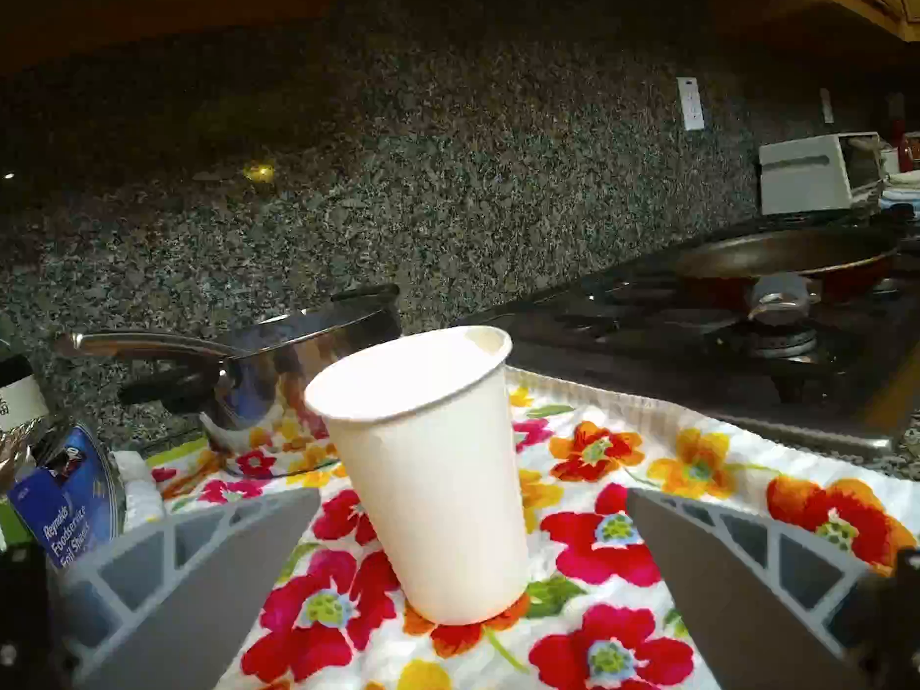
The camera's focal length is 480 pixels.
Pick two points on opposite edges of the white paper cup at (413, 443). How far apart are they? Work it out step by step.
True size ≈ 12.2 cm
Edge pixels: (405, 336), (427, 618)
Size in the image = √((427 - 405)² + (618 - 336)²) = 283 px
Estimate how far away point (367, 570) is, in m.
0.234
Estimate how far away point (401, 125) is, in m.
0.639
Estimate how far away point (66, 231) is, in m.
0.455
